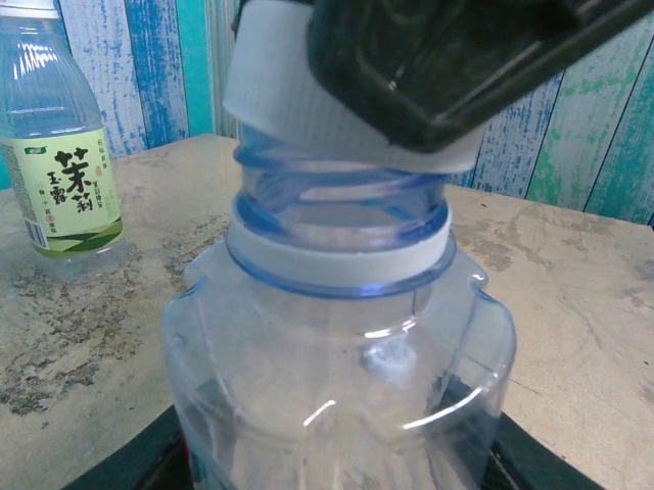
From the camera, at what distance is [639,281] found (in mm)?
377

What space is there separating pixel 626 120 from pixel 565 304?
0.33 metres

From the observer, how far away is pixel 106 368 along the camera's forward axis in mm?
241

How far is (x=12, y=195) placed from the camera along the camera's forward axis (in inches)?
17.63

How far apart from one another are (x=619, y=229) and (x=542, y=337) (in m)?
0.28

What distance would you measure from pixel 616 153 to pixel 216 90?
0.65 meters

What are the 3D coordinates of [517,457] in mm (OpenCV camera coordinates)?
(30, 33, 62)

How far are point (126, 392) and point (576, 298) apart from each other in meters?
0.35

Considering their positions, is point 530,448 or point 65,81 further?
point 65,81

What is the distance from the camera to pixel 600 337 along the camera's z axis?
0.981ft

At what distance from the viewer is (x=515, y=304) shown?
1.079 feet

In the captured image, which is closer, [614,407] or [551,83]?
[614,407]

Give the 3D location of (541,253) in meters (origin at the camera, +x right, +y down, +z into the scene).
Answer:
(0.221, 0.008, 0.413)

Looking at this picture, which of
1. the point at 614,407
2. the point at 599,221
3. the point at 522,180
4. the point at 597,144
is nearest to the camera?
the point at 614,407

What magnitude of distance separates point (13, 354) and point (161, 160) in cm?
39.6

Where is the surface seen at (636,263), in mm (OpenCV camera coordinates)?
(317, 19, 407)

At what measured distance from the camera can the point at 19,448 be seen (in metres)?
0.19

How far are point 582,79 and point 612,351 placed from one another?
1.277ft

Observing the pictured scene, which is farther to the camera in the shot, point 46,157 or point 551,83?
point 551,83

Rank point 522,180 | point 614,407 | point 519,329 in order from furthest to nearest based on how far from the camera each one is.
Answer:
point 522,180, point 519,329, point 614,407

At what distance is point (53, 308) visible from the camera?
286 mm

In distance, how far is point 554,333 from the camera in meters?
0.30

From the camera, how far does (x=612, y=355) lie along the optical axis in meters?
0.28
